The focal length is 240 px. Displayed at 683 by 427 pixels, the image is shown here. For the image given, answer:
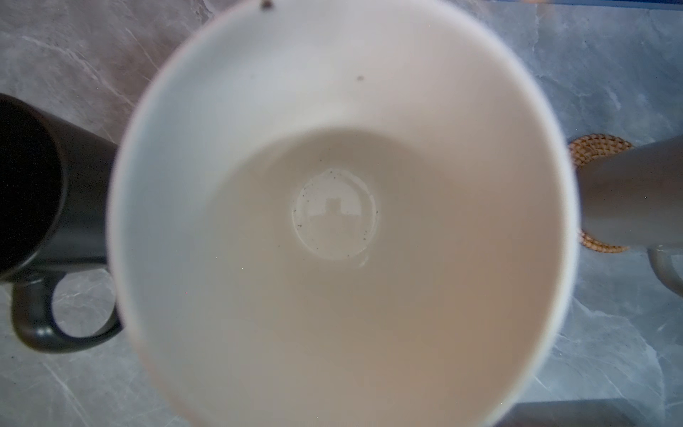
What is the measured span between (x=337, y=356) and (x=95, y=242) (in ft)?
0.466

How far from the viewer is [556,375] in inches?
8.42

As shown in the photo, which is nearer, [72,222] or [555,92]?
[72,222]

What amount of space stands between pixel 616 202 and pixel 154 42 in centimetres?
41.5

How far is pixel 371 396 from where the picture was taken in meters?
0.071

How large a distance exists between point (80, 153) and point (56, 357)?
18.4 centimetres

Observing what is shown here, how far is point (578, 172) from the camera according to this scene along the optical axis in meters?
0.226

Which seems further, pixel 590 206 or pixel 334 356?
pixel 590 206

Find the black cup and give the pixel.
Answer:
(33, 192)

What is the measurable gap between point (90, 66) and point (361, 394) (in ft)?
1.045

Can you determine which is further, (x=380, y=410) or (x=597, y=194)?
(x=597, y=194)

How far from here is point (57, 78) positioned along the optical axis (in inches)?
8.34

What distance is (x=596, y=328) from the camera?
0.221 meters

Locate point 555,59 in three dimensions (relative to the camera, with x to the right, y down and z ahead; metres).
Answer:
(0.230, -0.144, 0.247)

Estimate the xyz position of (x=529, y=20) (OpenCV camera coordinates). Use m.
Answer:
(0.205, -0.184, 0.249)

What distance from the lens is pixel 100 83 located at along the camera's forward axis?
21.4cm

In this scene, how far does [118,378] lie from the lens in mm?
192

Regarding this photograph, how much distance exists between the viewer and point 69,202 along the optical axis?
0.106 metres
